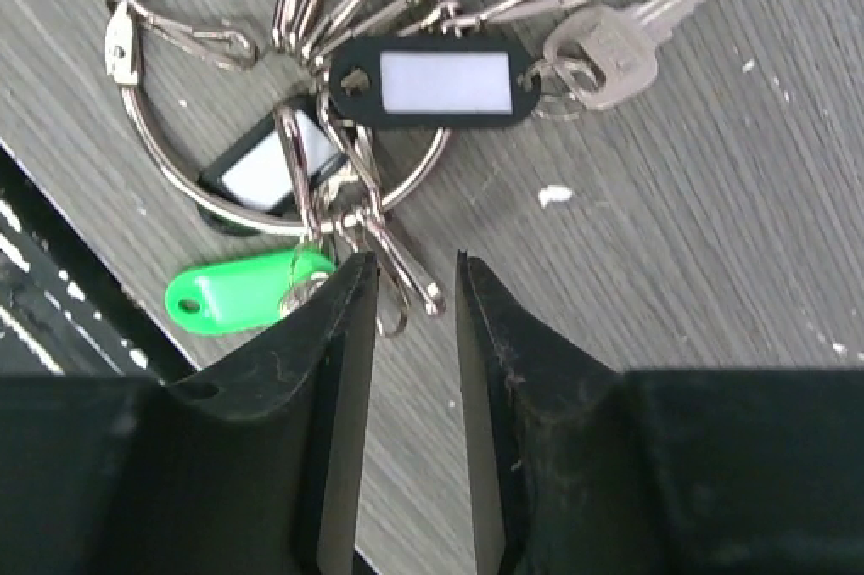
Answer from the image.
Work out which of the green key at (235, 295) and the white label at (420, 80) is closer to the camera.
the white label
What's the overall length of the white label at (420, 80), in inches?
Maybe 1 in.
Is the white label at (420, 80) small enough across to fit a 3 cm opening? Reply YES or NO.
YES
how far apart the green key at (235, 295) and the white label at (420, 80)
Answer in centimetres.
Around 8 cm, point to point.
